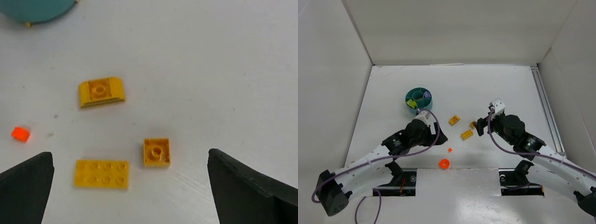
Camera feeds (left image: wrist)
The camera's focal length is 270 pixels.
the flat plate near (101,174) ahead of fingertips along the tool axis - 7.5 centimeters.
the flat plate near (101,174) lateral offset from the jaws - 3.9 centimeters to the left.
